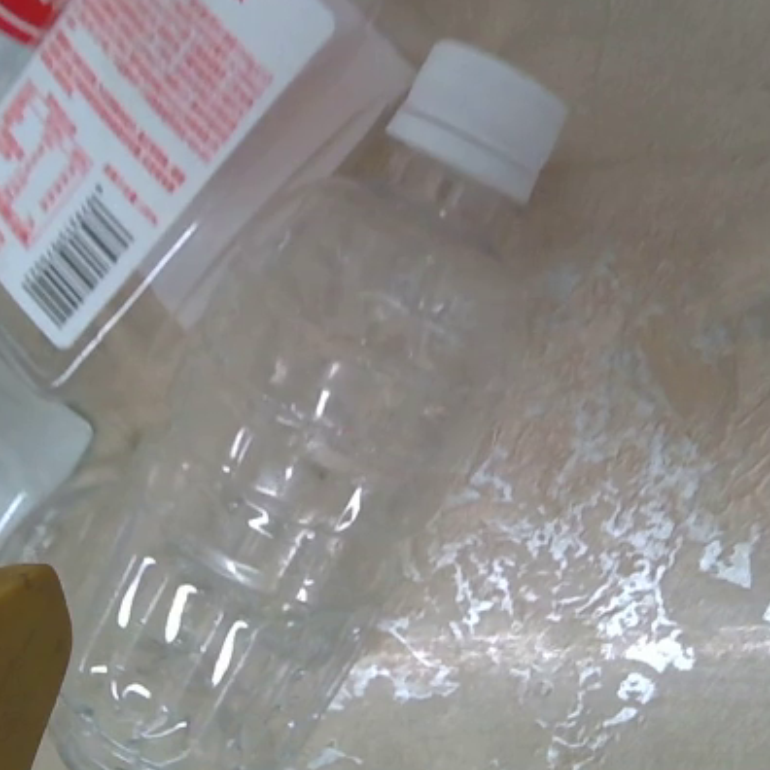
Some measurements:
Query: What's the remaining forward stroke to the red-labelled bottle @ <119, 121>?
Result: around 3.5 inches
Query: sideways + vertical offset from gripper axis to the red-labelled bottle @ <119, 121>
Result: 2.7 inches left / 1.6 inches up
